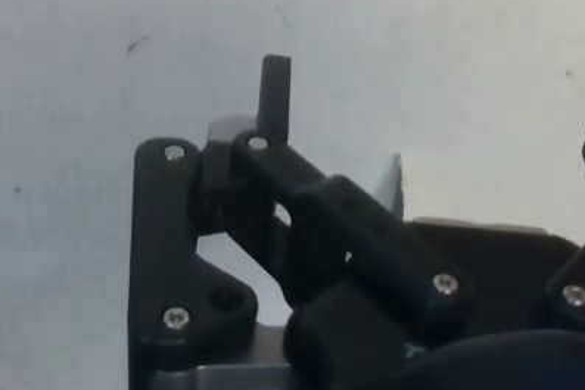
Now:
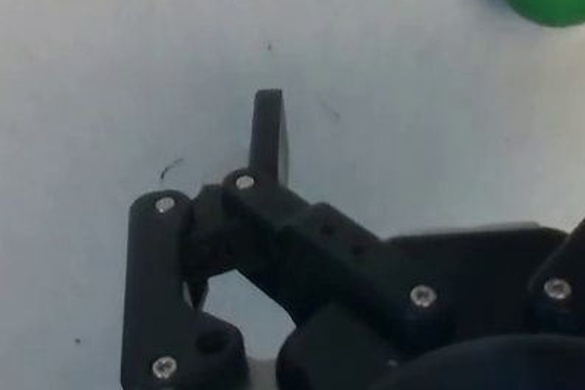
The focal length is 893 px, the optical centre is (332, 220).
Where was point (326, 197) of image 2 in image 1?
hidden
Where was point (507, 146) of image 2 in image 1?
[418, 69]
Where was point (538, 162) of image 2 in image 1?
[440, 86]
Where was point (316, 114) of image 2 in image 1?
[272, 19]
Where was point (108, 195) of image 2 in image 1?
[82, 64]
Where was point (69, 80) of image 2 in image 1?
out of view
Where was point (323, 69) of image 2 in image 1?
out of view
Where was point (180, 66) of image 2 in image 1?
out of view
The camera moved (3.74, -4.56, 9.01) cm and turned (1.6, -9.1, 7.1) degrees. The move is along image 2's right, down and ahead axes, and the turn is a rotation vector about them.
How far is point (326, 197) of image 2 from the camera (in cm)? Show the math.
In image 1: hidden, so can't triangulate
Depth by eye ≈ 39.5 cm
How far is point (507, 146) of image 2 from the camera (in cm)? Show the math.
In image 1: (418, 69)
Lens distortion: small
With the camera's turn undone = (418, 69) rotated by (-1.6, 9.1, -7.1) degrees = (545, 72)
Disparity in y = 72 - 146 = -74 px
Pixels from centre = 72 - 220 = -148 px
Depth = (focal length × move down - pixels from centre × move ahead) / disparity = (893 × (-4.56) - (-148) × 9.01) / (-74) = (-4072.08 - (-1333.48)) / (-74) = -2738.6 / (-74) = 37.0 cm
